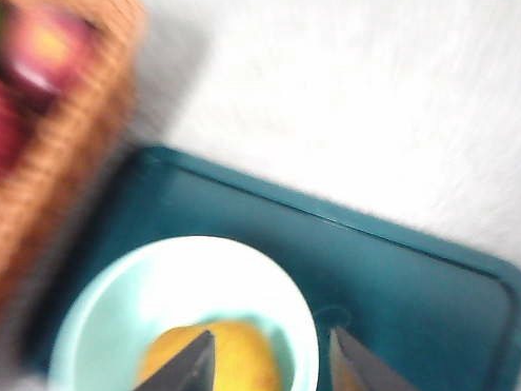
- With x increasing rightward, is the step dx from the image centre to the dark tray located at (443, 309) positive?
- Yes
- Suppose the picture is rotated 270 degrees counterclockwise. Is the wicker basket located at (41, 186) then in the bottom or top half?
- Top
